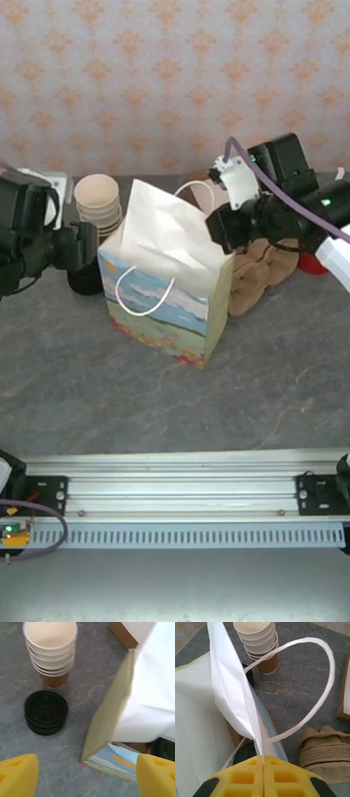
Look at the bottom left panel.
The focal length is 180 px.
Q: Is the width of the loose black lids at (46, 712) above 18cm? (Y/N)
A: N
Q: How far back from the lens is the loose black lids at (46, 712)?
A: Looks like 38.3cm.
